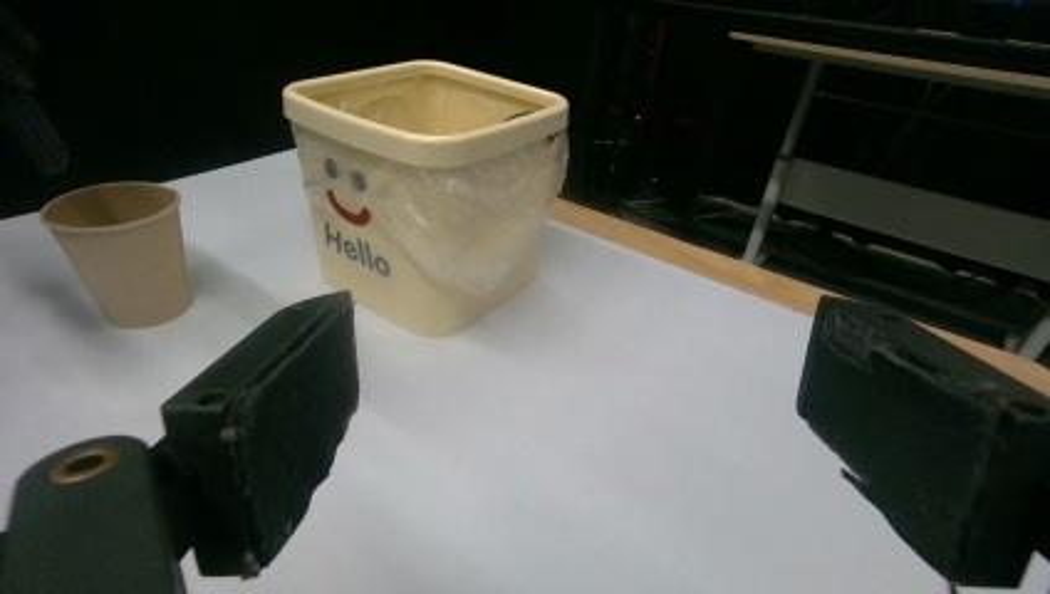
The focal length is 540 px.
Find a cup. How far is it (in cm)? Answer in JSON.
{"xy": [117, 253], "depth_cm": 33.4}
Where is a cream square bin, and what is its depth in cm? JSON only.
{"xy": [422, 196], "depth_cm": 32.4}
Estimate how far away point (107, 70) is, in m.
0.646
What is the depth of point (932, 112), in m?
1.633
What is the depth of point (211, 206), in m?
0.533
